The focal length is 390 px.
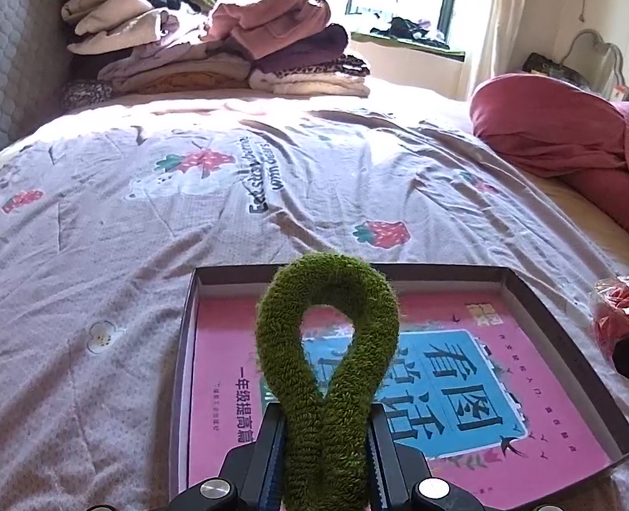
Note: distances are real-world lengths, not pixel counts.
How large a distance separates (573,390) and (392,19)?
124.00 inches

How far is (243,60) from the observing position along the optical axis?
1100 mm

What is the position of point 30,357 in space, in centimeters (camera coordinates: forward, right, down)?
(22.8, -21.9, 6.8)

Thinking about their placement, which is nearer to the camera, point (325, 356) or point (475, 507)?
point (475, 507)

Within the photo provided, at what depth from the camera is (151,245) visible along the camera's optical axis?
0.368 meters

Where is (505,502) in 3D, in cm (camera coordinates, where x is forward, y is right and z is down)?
(17.6, 11.6, 14.5)

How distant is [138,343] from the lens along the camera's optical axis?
10.33 inches

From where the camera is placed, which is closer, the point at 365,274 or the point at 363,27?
the point at 365,274

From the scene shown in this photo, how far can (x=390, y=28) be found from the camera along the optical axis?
2627 millimetres

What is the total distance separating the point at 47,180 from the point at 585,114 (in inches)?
41.66

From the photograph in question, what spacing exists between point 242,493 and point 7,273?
38.0cm

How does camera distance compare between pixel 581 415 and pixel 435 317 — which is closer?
pixel 581 415

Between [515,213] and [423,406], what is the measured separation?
41.9 centimetres

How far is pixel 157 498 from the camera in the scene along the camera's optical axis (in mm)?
168

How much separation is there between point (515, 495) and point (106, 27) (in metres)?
1.367

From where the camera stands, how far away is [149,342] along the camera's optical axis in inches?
10.41

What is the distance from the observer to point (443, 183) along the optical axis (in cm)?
58.0

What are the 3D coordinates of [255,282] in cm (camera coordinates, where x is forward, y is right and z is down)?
(31.8, -4.9, 2.2)

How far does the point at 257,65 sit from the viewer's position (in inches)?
42.44

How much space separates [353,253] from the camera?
40.0 centimetres

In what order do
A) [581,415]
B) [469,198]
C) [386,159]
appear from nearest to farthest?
[581,415] → [469,198] → [386,159]

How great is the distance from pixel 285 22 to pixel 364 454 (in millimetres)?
1201

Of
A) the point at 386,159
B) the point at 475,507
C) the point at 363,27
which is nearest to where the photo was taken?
the point at 475,507
